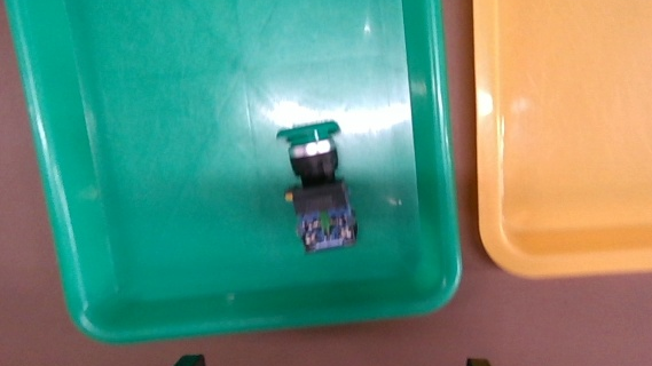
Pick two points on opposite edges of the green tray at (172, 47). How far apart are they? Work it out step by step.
Physical span: about 24.7 cm
Opposite edges: (36, 139), (447, 109)
Apparent span = sqrt((447 - 36)^2 + (139 - 109)^2) = 412 px
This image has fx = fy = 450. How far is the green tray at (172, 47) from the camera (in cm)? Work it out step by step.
Distance = focal length * physical span / apparent span = 450 * 24.7 / 412 = 27.0 cm
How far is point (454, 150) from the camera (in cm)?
29.3
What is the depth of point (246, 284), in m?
0.303
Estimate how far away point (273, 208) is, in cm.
29.8
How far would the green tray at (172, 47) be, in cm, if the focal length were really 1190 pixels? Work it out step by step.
Distance = focal length * physical span / apparent span = 1190 * 24.7 / 412 = 71.3 cm
